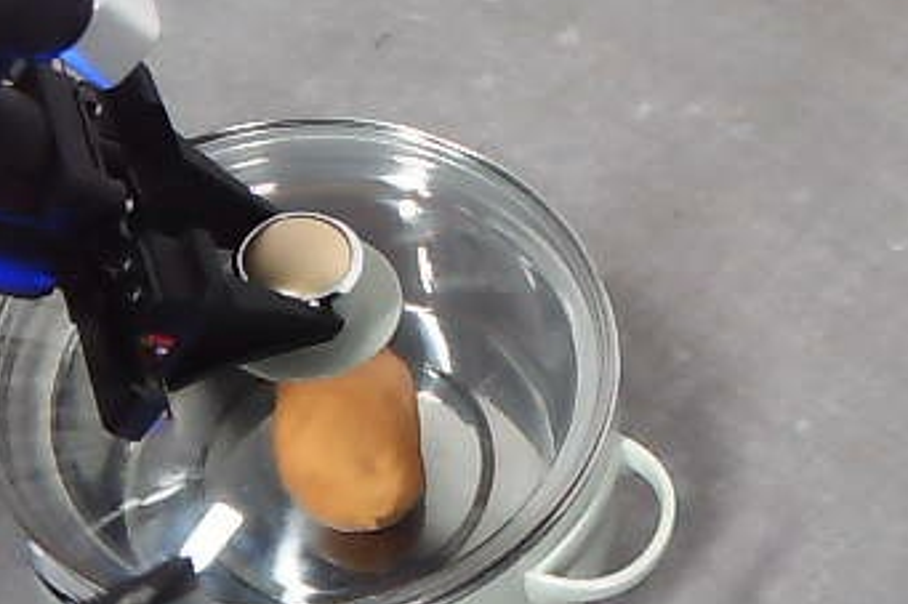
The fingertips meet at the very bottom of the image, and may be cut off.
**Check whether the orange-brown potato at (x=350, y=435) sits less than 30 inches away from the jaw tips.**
Yes

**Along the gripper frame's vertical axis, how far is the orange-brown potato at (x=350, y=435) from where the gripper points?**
Down 5.4 inches

